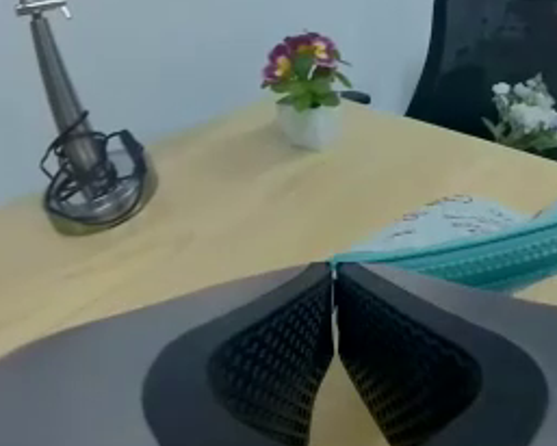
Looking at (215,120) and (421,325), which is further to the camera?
(215,120)

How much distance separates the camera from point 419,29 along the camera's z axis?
3.758 ft

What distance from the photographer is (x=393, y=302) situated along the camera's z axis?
0.284 feet

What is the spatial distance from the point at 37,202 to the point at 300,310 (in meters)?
0.490

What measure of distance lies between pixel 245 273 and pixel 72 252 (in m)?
0.204

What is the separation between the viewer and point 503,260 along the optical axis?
0.375 ft

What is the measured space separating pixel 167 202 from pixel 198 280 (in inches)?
5.28

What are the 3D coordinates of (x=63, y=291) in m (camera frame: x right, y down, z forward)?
(-0.207, 0.078, 0.316)

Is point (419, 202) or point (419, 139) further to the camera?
point (419, 139)

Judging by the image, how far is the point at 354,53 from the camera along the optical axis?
95.7 centimetres

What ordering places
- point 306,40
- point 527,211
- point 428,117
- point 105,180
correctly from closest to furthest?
point 527,211
point 306,40
point 105,180
point 428,117

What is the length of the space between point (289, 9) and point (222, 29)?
0.697 ft

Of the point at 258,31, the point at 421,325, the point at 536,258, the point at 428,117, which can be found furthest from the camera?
the point at 428,117

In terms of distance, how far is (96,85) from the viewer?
0.566 metres

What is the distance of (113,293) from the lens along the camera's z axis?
310 mm

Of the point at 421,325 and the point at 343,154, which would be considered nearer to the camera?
the point at 421,325

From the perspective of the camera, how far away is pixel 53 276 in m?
0.333

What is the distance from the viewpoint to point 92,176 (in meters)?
0.386

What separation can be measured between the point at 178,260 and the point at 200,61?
0.520 m

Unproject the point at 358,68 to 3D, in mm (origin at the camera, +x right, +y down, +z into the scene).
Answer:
(272, -523, 1009)

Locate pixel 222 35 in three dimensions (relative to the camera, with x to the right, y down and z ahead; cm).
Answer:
(-14.4, -41.5, 66.4)

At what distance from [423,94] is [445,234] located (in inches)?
30.45

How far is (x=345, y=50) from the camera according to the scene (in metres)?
0.928
